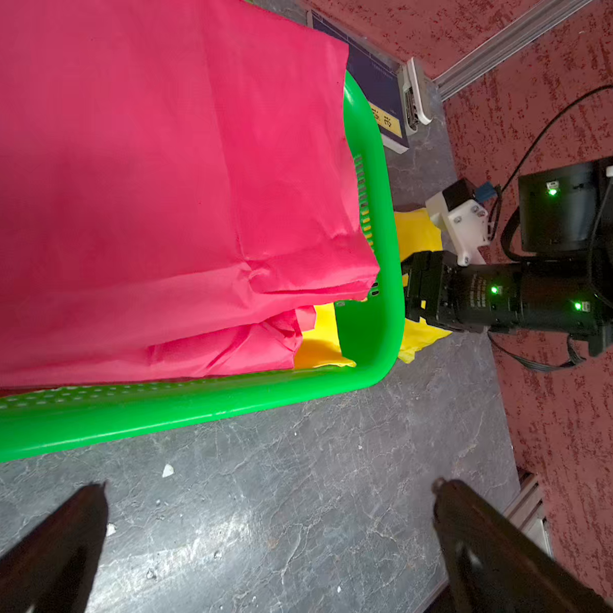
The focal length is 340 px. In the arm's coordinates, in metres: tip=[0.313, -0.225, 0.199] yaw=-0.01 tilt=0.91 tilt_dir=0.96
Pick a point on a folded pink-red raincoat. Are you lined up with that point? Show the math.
Folded pink-red raincoat: at (103, 185)
Going straight down, the gripper lands at: (114, 434)
Error right in the image ≈ -0.041 m
Error up in the image ≈ 0.113 m
Image right, in the arm's axes = (cos(yaw), sin(yaw)) = (cos(-0.01), sin(-0.01)) = (1.000, -0.010)
Image up, in the arm's axes = (-sin(yaw), cos(yaw)) = (0.010, 1.000)
Move = error right × image right + error up × image up = -0.041 × (1.000, -0.010) + 0.113 × (0.010, 1.000) = (-0.040, 0.113) m
New position = tip + move = (0.313, -0.225) + (-0.040, 0.113) = (0.273, -0.112) m
Length of the move = √((-0.040)² + 0.113²) = 0.120 m
Lined up (within 0.02 m)? 0.120 ≥ 0.02, so no
